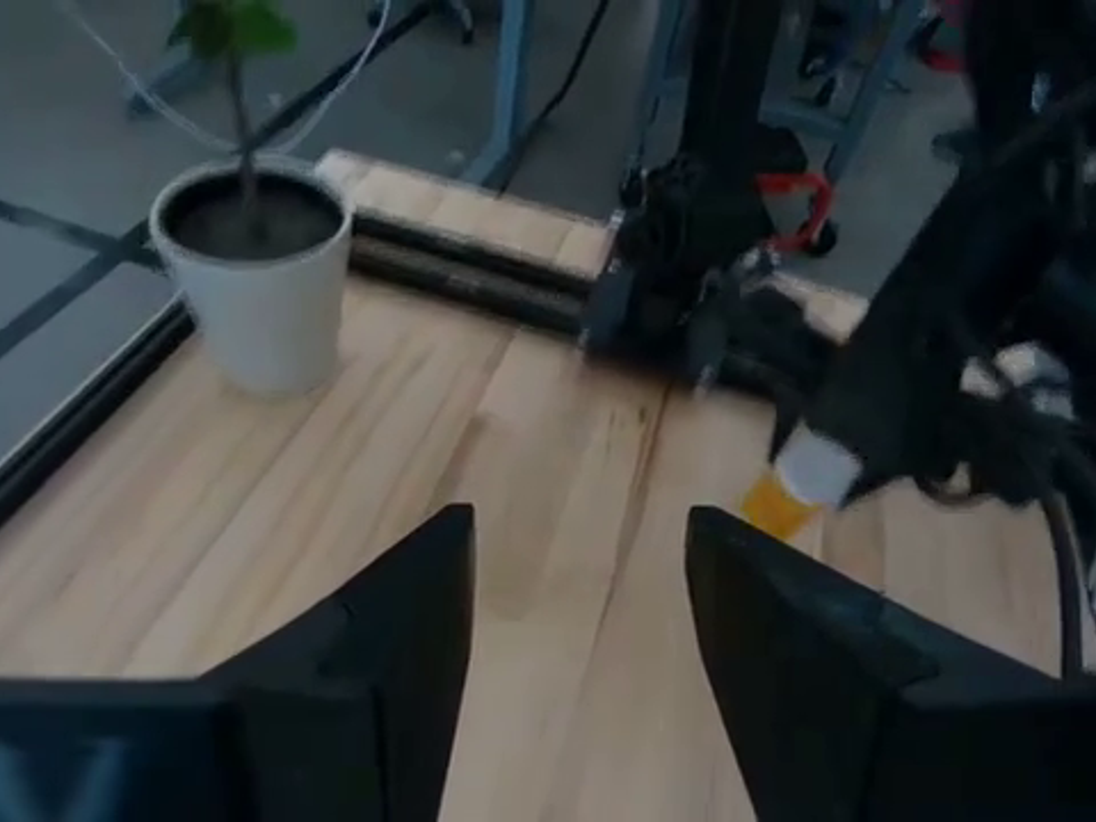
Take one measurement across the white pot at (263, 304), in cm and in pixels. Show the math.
Physical span: about 11.4 cm
Edges: (167, 267), (343, 283)
Span in pixels = sqrt((343 - 167)^2 + (283 - 267)^2) = 177 px
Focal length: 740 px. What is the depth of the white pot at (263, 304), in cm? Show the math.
Distance from the camera = focal length * physical span / span in pixels = 740 * 11.4 / 177 = 47.7 cm
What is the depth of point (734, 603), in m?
0.089
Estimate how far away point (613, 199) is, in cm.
238.8
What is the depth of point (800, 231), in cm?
221.5
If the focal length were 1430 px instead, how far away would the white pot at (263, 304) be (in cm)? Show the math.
Distance from the camera = focal length * physical span / span in pixels = 1430 * 11.4 / 177 = 92.1 cm
